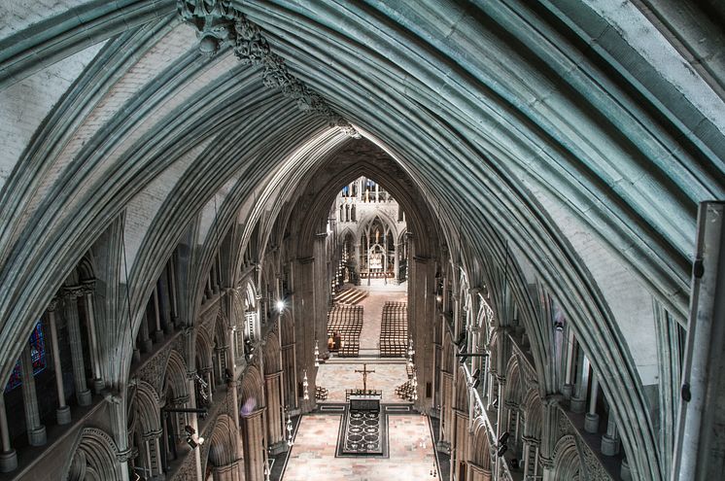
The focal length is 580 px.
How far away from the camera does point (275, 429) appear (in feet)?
81.5

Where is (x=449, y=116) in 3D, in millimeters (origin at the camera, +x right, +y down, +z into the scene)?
(875, -1251, 5789)

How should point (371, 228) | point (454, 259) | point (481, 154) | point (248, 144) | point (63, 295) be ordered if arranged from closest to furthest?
point (481, 154) < point (63, 295) < point (248, 144) < point (454, 259) < point (371, 228)

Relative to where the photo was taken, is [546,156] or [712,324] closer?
[712,324]

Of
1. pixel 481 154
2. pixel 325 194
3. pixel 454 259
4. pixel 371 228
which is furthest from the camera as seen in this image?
pixel 371 228

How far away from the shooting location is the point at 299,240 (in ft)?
91.8

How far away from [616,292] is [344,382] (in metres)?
25.0

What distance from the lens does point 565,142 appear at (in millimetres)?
4262

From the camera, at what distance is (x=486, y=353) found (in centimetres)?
1641

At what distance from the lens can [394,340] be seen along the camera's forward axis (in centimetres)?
3509

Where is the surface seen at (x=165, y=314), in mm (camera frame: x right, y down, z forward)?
(-5108, 1917, 14938)

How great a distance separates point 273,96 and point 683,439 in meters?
10.7

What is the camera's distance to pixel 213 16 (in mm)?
6559

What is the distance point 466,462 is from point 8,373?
49.2 feet

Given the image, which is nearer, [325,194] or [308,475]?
[308,475]

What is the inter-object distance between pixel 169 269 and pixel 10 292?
21.6 feet

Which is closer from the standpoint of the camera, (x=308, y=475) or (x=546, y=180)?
(x=546, y=180)

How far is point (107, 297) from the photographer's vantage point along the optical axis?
11875 mm

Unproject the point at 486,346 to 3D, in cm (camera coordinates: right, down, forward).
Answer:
(352, 301, 1636)

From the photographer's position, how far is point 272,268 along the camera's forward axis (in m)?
24.7

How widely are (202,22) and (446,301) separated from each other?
64.3ft

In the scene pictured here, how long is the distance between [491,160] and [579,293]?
2.04m

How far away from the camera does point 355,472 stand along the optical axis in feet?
73.5
